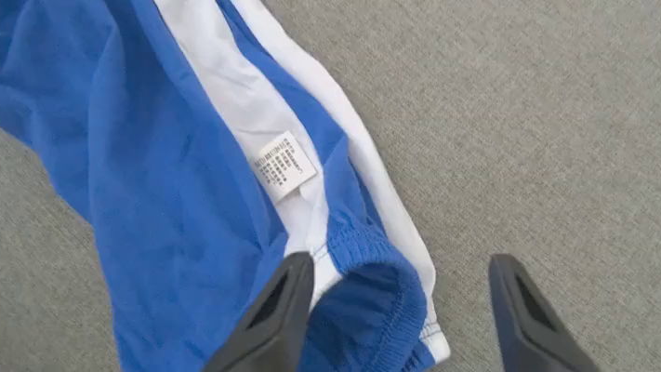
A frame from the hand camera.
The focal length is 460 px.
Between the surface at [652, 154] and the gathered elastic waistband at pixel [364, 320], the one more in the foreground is the gathered elastic waistband at pixel [364, 320].
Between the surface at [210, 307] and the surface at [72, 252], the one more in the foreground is the surface at [210, 307].
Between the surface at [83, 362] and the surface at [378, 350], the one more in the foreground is the surface at [378, 350].
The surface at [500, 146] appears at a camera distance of 10 inches.
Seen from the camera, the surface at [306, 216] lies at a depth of 9 inches.
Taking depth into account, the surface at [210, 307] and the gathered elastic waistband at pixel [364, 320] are 3 inches apart.
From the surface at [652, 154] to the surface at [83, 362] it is 13 inches.
